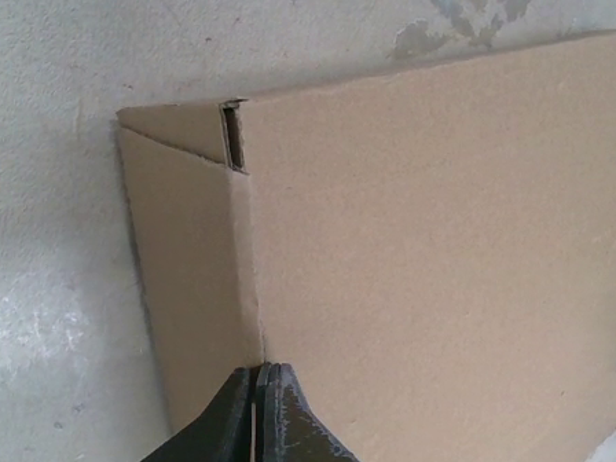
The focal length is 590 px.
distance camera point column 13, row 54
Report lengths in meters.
0.156 meters from the camera.
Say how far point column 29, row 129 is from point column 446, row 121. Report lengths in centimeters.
Somewhere around 11.7 centimeters.
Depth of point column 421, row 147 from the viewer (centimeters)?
Point column 421, row 147 sits about 16.7 centimeters away.
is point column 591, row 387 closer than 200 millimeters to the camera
no
